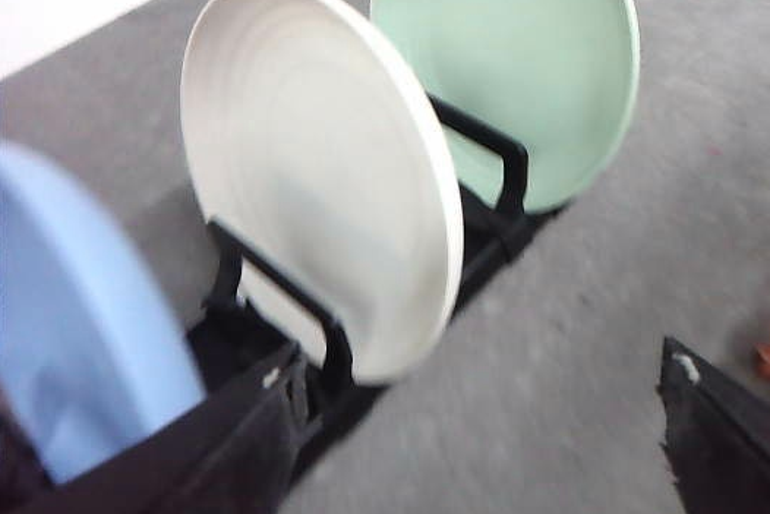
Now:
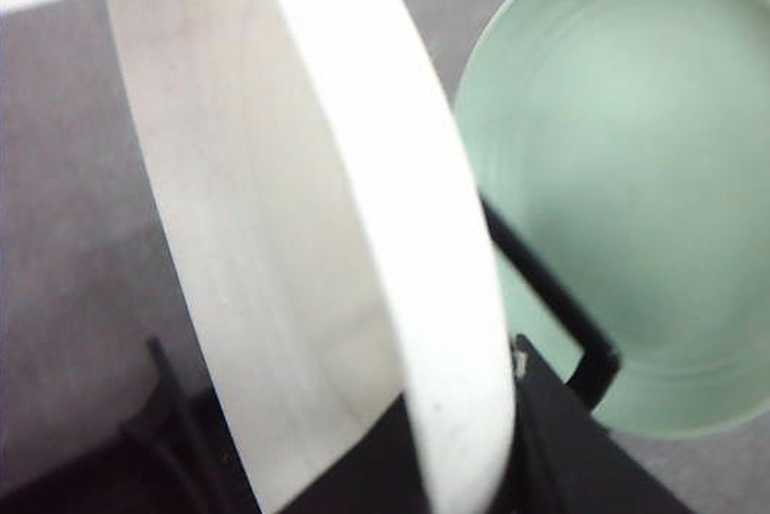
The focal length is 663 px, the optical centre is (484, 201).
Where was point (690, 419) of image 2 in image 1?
[584, 176]
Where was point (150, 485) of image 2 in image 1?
[240, 332]
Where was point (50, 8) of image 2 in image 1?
[31, 71]
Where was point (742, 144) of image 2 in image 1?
out of view
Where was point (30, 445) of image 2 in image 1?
hidden
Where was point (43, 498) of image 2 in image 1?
hidden
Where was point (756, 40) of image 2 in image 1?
out of view
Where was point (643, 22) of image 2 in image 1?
out of view
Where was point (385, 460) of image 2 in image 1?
on the gripper
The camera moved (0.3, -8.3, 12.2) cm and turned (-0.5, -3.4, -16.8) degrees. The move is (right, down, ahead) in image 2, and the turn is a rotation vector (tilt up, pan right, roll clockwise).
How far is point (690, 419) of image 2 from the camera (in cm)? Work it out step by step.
Match in image 1: (584, 176)
Lens distortion: small
With the camera's turn undone = (584, 176) rotated by (0.5, 3.4, 16.8) degrees = (628, 206)
Disparity in y = 206 - 419 = -213 px
Pixels from centre = 206 - 201 = 5 px
Depth = (focal length * move down - pixels from centre * move ahead) / disparity = (663 * (-8.3) - 5 * 12.2) / (-213) = (-5502.9 - 61) / (-213) = -5563.9 / (-213) = 26.1 cm
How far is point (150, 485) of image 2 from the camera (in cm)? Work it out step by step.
Match in image 1: (240, 332)
Lens distortion: small
With the camera's turn undone = (240, 332) rotated by (0.5, 3.4, 16.8) degrees = (258, 255)
Disparity in y = 255 - 485 = -230 px
Pixels from centre = 255 - 201 = 54 px
Depth = (focal length * move down - pixels from centre * move ahead) / disparity = (663 * (-8.3) - 54 * 12.2) / (-230) = (-5502.9 - 658.8) / (-230) = -6161.7 / (-230) = 26.8 cm
